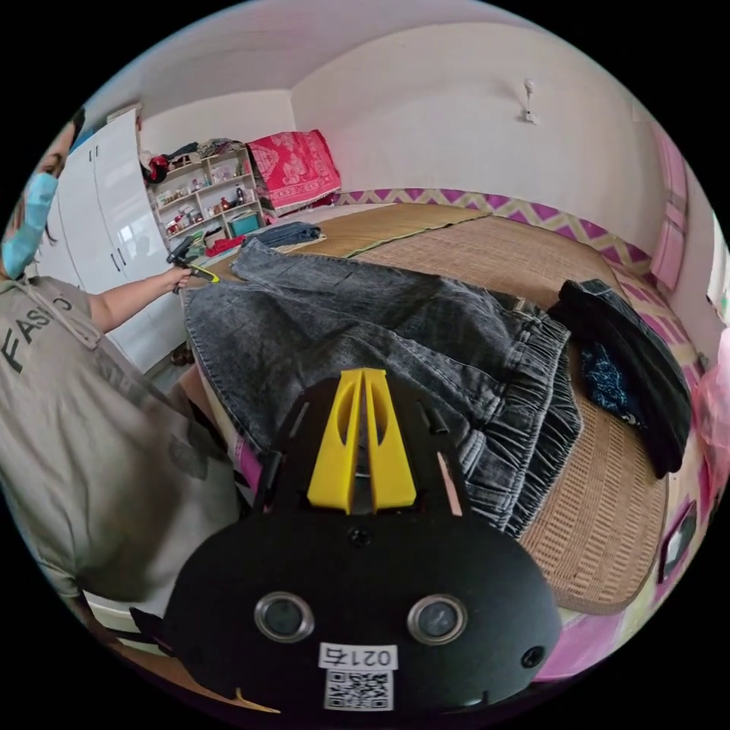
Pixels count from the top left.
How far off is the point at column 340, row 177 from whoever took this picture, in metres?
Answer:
~2.993 m
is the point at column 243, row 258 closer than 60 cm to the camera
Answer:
no
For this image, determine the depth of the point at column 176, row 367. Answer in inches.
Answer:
~99.7 in
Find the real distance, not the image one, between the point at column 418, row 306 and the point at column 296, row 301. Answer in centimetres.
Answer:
~39.5 cm
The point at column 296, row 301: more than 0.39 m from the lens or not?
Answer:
yes
